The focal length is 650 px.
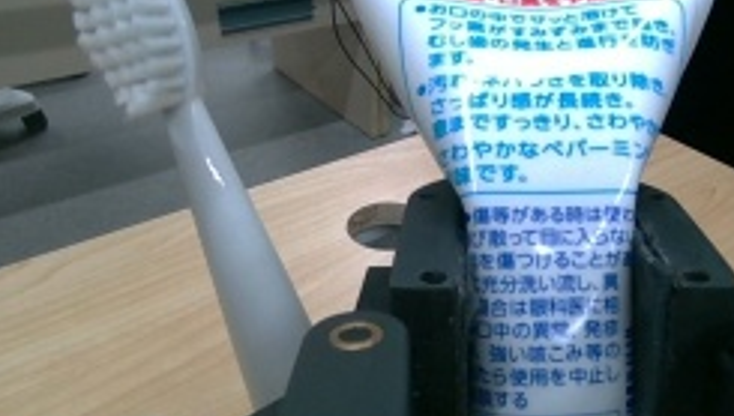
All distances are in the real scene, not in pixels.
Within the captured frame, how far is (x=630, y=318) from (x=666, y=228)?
0.043 feet

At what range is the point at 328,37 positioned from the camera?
1675mm

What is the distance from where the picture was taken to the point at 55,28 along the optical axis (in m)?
1.210

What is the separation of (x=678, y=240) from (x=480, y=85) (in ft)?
0.112

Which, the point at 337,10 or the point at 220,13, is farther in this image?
the point at 337,10

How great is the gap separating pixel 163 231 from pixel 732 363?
14.58 inches

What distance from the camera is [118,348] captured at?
32.7 cm

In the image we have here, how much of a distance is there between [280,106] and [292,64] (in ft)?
0.505

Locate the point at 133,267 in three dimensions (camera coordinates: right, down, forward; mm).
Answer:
(-125, 32, 377)

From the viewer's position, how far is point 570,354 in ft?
0.270

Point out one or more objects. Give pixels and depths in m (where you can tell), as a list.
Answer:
- toothbrush [184, 139]
- toothpaste tube [537, 109]: 0.087 m

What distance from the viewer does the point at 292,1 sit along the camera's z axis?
1.404 meters

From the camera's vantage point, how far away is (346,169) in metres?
0.458

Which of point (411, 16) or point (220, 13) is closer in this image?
point (411, 16)

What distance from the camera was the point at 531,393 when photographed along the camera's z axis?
8.3cm

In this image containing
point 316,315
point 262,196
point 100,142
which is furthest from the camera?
point 100,142

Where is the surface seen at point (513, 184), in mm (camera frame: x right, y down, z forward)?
(20, -3, 86)

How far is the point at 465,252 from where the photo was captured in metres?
0.086
